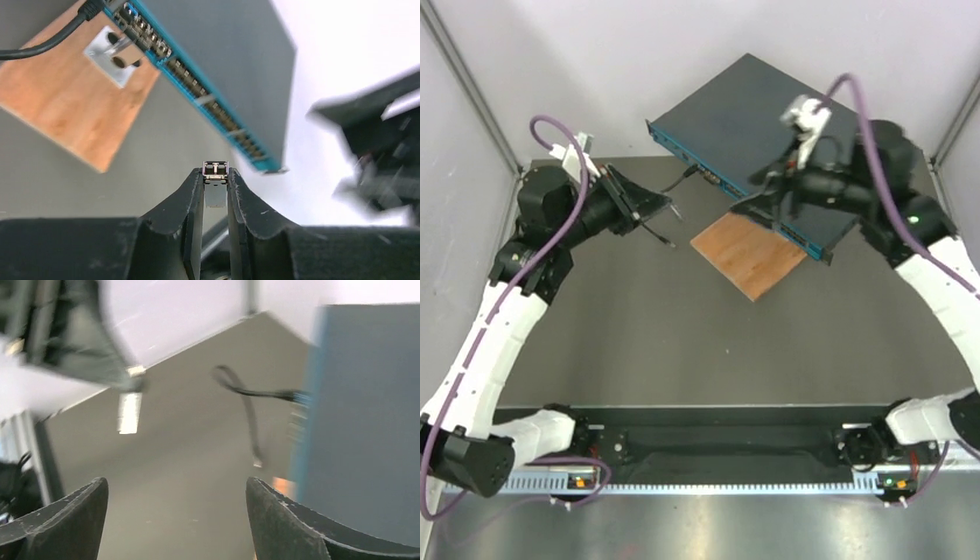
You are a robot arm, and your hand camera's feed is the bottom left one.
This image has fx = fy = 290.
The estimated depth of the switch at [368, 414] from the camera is 26 cm.
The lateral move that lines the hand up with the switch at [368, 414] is 17 cm right.
